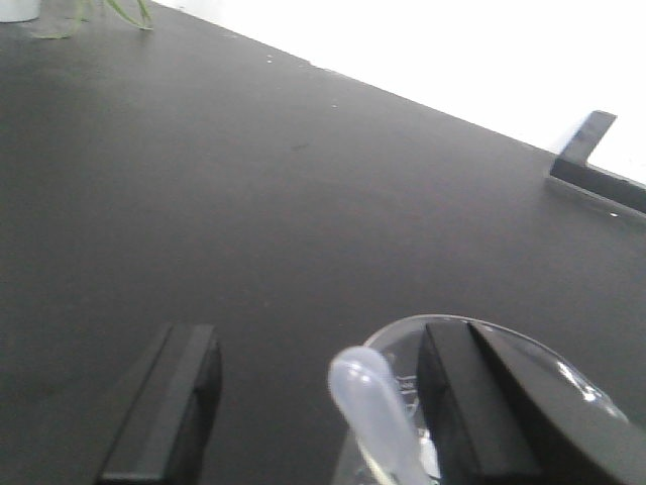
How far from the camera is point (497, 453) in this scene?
0.077 meters

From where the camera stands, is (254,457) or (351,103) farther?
(351,103)

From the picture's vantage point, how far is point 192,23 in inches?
35.09

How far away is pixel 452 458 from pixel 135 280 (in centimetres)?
24.3

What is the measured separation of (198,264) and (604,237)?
0.388 meters

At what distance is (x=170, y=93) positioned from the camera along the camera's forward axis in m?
0.570

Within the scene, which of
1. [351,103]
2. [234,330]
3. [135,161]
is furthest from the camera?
[351,103]

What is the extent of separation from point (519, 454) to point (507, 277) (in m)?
0.325

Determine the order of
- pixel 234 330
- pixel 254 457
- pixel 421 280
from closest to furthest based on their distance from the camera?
pixel 254 457 → pixel 234 330 → pixel 421 280

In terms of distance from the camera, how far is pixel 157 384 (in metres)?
0.089

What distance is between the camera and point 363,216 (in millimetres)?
417

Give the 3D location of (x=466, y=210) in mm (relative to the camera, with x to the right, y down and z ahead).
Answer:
(136, -14, 470)

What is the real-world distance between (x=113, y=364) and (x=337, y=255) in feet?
0.561

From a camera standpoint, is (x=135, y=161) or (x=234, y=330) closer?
(x=234, y=330)

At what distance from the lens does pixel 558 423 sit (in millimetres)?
72

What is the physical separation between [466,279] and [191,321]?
0.662 ft

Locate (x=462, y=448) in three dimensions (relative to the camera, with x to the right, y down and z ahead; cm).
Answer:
(2.3, 3.6, 8.1)

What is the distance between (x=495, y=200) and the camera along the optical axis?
504 mm

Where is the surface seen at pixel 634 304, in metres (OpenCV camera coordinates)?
(0.243, 0.061, 0.389)

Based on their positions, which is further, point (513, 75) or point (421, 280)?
point (513, 75)

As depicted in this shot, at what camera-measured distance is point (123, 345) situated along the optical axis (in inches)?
9.72

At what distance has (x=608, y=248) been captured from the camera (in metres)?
0.466

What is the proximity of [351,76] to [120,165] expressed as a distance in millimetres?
519
